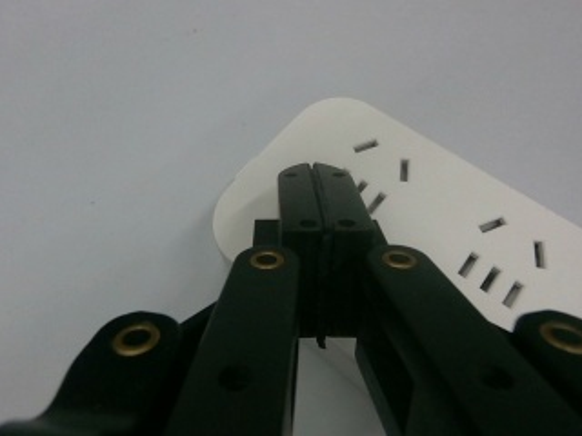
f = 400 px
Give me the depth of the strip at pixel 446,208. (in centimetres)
11.3
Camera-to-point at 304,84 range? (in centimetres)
17.2
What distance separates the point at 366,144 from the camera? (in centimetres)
12.3
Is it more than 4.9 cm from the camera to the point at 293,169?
yes
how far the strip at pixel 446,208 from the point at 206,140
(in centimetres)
9.7
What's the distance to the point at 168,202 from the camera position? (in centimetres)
15.0
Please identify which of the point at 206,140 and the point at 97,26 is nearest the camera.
point at 206,140
